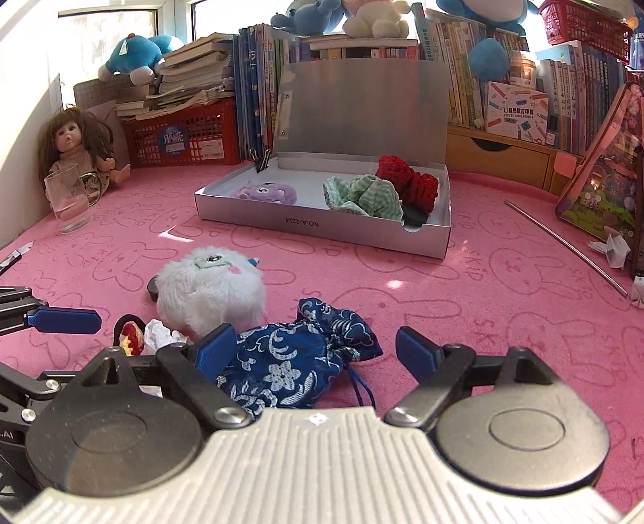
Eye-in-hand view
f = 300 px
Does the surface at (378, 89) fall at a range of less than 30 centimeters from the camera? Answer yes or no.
No
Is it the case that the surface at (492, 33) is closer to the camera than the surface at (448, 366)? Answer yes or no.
No
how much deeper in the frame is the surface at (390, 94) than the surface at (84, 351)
26.9 centimeters
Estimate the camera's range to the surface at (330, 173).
49.4 centimeters
